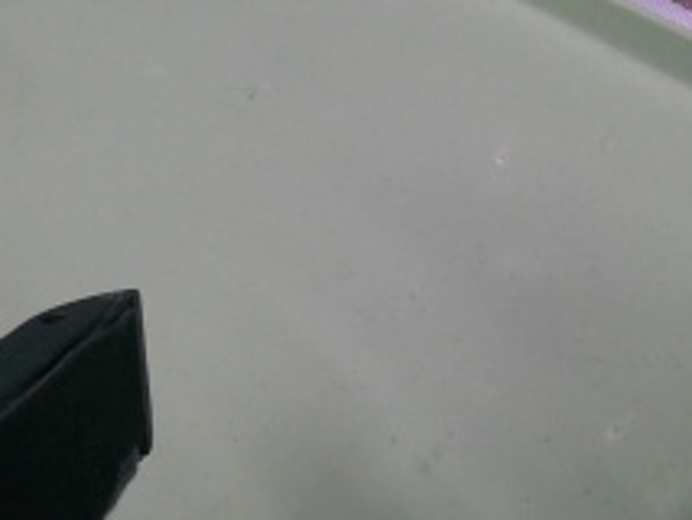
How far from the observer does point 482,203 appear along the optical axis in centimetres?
17.2

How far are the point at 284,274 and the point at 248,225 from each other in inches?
0.77

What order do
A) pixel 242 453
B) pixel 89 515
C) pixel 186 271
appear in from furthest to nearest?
pixel 186 271, pixel 242 453, pixel 89 515

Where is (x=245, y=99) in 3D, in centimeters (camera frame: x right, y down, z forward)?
(-2.9, -4.8, 21.4)

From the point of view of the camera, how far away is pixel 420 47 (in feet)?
0.699

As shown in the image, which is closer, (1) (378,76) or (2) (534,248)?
(2) (534,248)

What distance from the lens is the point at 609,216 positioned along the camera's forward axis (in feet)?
0.532

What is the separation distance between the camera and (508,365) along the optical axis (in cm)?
14.5

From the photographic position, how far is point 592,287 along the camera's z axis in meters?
0.151

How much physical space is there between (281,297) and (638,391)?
0.081 meters

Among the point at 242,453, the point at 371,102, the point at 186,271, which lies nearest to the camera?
the point at 242,453

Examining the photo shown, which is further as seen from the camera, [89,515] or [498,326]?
[498,326]

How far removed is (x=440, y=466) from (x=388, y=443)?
0.011 m

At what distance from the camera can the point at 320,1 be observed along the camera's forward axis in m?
0.238

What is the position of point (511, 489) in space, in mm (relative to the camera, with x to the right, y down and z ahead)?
(31, 43, 129)

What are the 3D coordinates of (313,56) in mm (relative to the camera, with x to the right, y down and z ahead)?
(-9, -63, 220)

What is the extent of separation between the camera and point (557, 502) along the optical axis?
0.126 metres

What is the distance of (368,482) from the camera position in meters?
0.136

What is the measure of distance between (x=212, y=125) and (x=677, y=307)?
0.136 meters

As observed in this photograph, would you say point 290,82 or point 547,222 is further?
point 290,82

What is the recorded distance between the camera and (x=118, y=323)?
0.082m

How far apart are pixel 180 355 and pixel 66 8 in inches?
6.44

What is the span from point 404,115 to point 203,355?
86 millimetres
